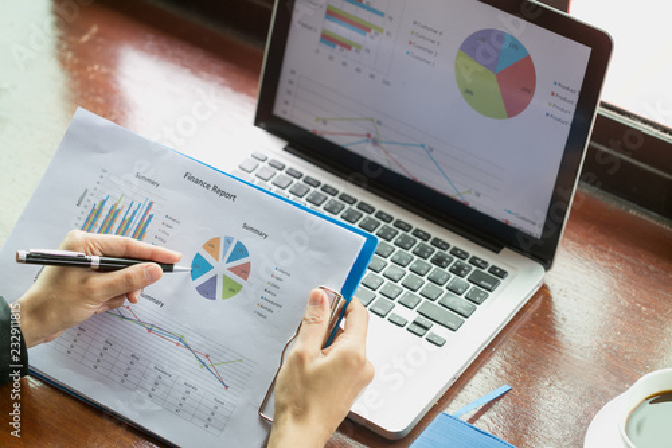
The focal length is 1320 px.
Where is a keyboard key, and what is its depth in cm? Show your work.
Location: (440, 315)
Edges: (420, 306), (461, 324)
Size in pixels = √((461 − 420)² + (324 − 306)²) = 45 px
Physical size ≈ 4.1 cm
Depth = focal length × physical size / size in pixels = 1320 × 4.1 / 45 = 120.3 cm
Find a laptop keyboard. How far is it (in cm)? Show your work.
Location: (394, 257)
Edges: (252, 155), (475, 311)
Size in pixels = √((475 − 252)² + (311 − 155)²) = 272 px
Physical size ≈ 25.2 cm
Depth = focal length × physical size / size in pixels = 1320 × 25.2 / 272 = 122.3 cm
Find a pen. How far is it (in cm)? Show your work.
Location: (85, 260)
Edges: (16, 254), (190, 269)
Size in pixels = √((190 − 16)² + (269 − 254)²) = 175 px
Physical size ≈ 14.1 cm
Depth = focal length × physical size / size in pixels = 1320 × 14.1 / 175 = 106.4 cm
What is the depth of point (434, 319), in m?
1.173
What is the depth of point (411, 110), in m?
1.271
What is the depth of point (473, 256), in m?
1.246
